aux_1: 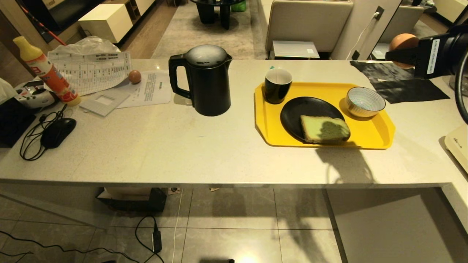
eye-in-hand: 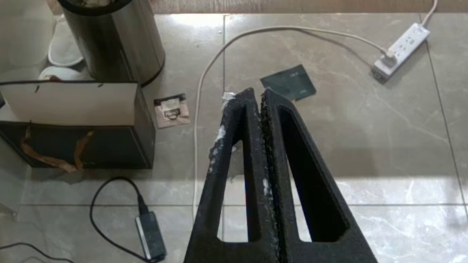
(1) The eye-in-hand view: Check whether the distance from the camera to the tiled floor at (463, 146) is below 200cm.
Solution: yes
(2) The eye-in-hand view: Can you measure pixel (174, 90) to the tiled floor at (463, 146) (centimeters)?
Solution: 78.7cm
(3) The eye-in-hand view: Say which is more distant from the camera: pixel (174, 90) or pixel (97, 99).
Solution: pixel (174, 90)
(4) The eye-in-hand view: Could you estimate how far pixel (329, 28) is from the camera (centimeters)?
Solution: 134.1cm
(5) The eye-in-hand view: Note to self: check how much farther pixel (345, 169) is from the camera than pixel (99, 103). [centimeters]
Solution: 19.0cm
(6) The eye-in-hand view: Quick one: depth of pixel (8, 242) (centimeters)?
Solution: 104.9cm
